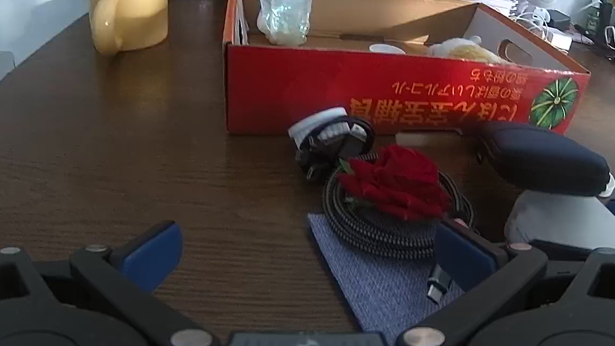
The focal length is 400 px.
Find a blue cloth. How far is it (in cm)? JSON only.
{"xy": [384, 290], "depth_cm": 18.0}
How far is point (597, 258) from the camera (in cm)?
7.6
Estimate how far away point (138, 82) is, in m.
0.347
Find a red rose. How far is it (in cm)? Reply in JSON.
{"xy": [401, 185], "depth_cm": 20.3}
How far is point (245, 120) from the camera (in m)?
0.281
